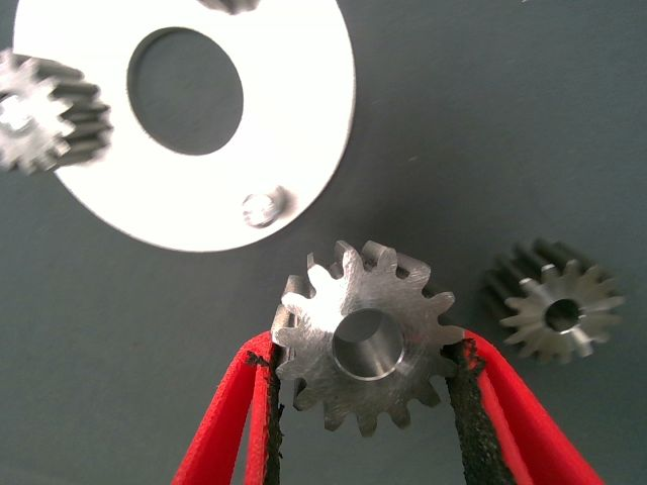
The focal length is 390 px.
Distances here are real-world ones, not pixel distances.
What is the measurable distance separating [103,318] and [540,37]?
0.786ft

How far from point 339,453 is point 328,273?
19.9cm

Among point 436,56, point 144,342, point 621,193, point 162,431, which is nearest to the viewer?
point 436,56

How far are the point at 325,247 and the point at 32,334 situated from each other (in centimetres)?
16.3

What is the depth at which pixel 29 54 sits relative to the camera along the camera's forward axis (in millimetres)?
148

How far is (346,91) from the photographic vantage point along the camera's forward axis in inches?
6.09

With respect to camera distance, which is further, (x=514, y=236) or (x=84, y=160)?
(x=514, y=236)

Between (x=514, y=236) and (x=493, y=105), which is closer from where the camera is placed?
(x=493, y=105)

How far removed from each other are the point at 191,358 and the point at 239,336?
1.20 inches

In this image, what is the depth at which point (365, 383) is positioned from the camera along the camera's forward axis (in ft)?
0.272

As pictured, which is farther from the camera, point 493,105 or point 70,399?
point 70,399

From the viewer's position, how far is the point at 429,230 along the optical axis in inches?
7.16

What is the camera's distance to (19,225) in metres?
0.182

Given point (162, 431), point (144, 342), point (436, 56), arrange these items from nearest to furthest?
point (436, 56)
point (144, 342)
point (162, 431)

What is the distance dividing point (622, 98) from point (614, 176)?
0.033m

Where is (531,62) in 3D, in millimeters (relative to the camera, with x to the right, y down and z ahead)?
(82, -71, 156)

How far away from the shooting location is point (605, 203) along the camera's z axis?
0.177m

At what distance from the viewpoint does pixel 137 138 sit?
6.26 inches

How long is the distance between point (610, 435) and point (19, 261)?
335mm

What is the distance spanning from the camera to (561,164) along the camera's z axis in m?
0.170

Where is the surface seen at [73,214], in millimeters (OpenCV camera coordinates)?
(-120, -10, 179)

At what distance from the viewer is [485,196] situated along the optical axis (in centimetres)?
17.6

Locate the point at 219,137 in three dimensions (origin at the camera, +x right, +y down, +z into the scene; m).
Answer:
(-0.047, -0.042, 0.164)
